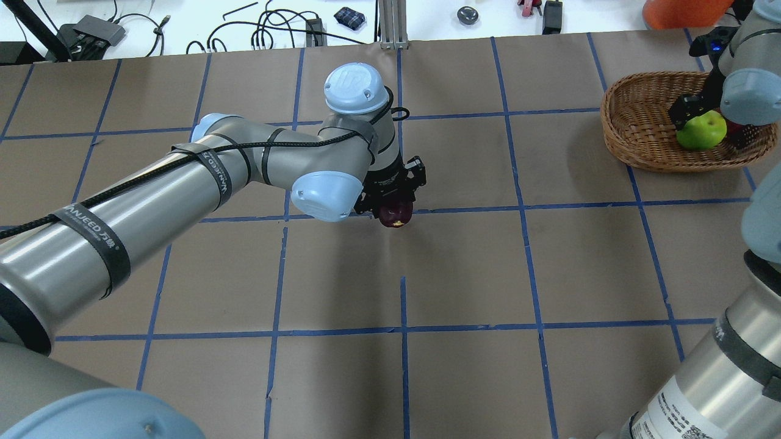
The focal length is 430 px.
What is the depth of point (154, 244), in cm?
39.0
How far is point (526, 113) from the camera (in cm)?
97.0
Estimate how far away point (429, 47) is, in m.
1.064
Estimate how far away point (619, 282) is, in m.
0.800
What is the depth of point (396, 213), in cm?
77.0
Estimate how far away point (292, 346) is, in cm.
78.3
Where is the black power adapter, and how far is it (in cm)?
(551, 21), 115.2 cm
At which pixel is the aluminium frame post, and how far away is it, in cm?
(392, 13), 97.2 cm
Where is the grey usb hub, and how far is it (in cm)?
(110, 33), 122.9 cm
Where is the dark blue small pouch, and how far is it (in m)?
(350, 18), 1.208 m
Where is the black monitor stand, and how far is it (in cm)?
(30, 20), 113.7 cm
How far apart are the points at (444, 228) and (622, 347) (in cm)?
38.2
